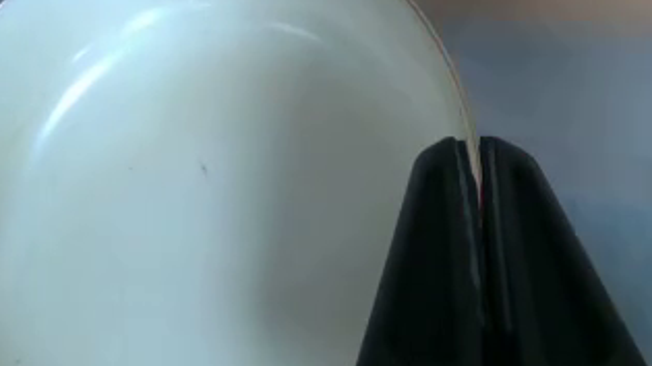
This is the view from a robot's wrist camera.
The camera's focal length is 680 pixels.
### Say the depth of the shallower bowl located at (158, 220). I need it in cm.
I'd say 17.5cm.

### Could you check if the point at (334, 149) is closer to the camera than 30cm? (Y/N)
Y

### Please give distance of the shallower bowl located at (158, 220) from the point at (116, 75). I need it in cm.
I get 4.0cm.

